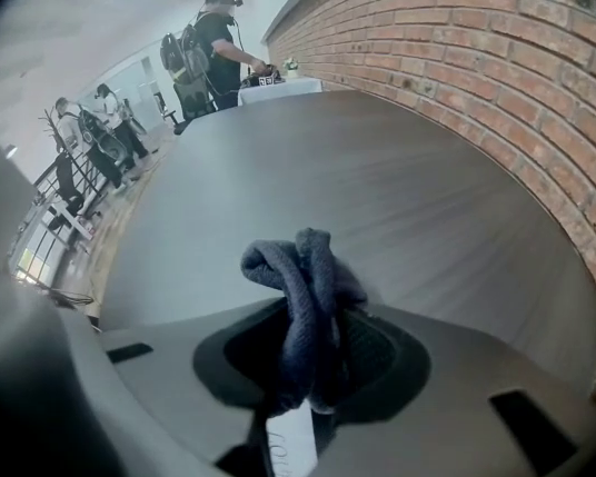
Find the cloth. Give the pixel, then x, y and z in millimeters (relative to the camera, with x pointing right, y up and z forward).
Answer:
(303, 301), at (2, -34, 87)

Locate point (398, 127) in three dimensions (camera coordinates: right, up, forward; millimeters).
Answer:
(250, 274, 319)

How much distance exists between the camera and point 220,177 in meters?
0.270

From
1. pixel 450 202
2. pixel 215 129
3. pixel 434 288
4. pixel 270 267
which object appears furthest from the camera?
pixel 215 129

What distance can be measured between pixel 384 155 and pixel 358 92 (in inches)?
23.68

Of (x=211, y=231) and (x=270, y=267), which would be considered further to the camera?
(x=211, y=231)

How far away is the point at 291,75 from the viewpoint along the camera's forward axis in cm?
103.6

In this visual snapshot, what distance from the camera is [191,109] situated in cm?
169.0

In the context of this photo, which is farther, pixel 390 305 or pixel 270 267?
pixel 390 305

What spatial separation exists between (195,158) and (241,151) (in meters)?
0.123

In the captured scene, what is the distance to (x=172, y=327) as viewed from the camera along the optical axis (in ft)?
0.468

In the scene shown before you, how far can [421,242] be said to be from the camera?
0.158m

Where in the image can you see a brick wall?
[493, 69]

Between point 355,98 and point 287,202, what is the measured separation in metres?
0.621

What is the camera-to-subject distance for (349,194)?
0.211 metres

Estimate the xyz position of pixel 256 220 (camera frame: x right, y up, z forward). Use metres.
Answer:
(-0.052, 0.021, 0.204)

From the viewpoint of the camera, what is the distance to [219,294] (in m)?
0.159

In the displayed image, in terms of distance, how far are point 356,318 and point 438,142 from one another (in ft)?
1.417

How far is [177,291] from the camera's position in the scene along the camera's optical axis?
0.164 m
